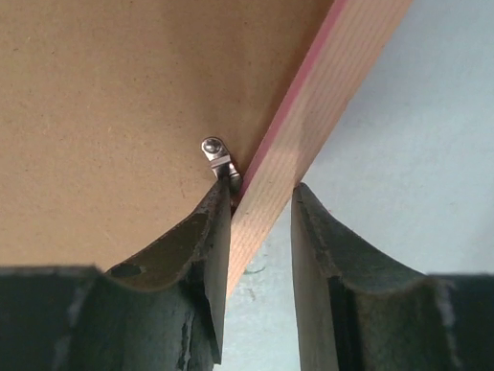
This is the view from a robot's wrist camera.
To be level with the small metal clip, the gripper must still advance 1 cm.
